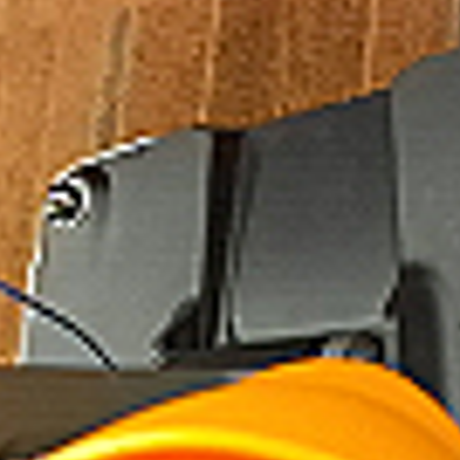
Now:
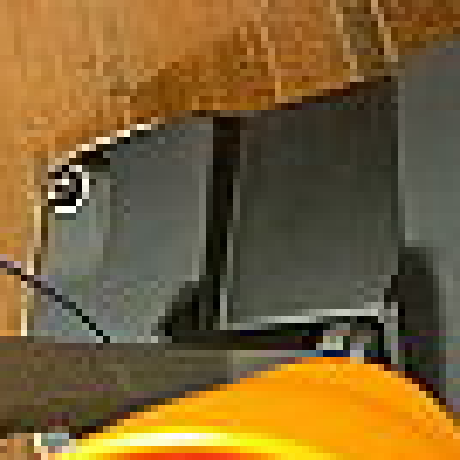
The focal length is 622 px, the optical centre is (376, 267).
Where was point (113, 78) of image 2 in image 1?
out of view
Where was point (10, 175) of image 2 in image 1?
[88, 26]
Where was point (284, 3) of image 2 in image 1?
out of view
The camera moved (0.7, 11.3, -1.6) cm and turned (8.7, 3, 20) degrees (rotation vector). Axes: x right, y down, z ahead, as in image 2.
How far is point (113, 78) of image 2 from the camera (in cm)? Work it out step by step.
Match in image 1: out of view, so can't triangulate
Depth ~ 105.4 cm
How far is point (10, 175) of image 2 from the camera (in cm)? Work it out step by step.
Match in image 1: (88, 26)
Lens distortion: small
Without the rotation = (88, 26) rotated by (-8.7, -3, -20) degrees = (9, 238)
Disparity in y = 238 - 175 = 63 px
Pixels from centre = 238 - 267 = -29 px
Depth = (focal length * move down - pixels from centre * move ahead) / disparity = (622 * 11.3 - (-29) * (-1.6)) / 63 = (7028.6 - 46.4) / 63 = 6982.2 / 63 = 110.8 cm
